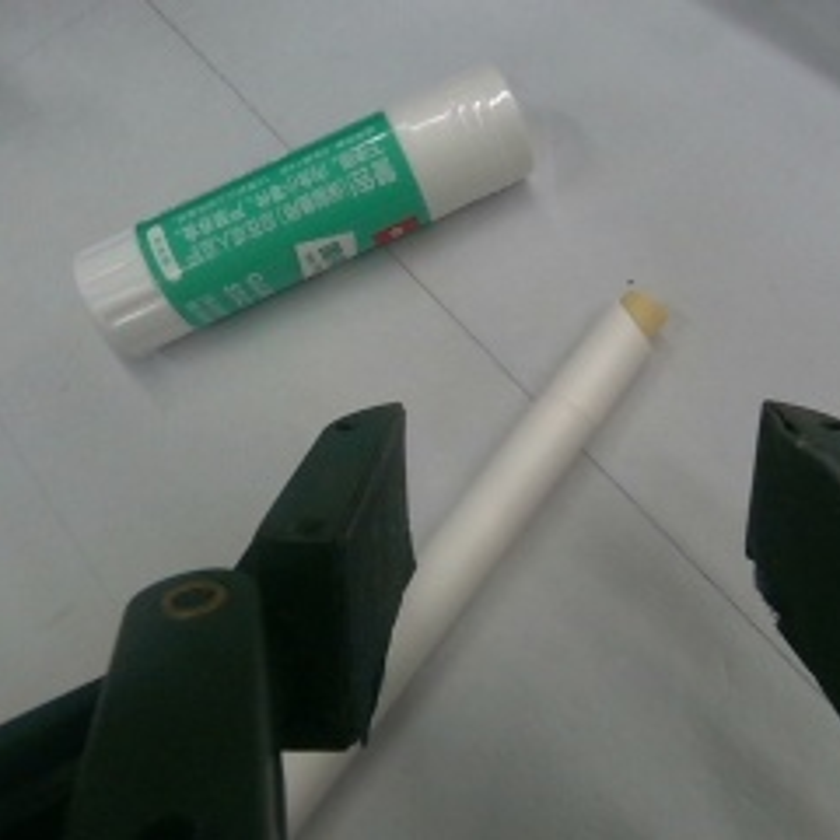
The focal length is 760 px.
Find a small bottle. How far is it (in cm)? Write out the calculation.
Position in the image: (435, 152)
Opposite edges: (93, 311), (519, 115)
Span in pixels = sqrt((519 - 93)**2 + (311 - 115)**2) = 469 px
Physical span ~ 9.5 cm
Depth = focal length * physical span / span in pixels = 760 * 9.5 / 469 = 15.4 cm
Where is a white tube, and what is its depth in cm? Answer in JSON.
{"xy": [484, 519], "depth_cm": 14.0}
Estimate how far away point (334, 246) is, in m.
0.159
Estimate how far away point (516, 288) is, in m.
0.167
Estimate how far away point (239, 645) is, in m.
0.061
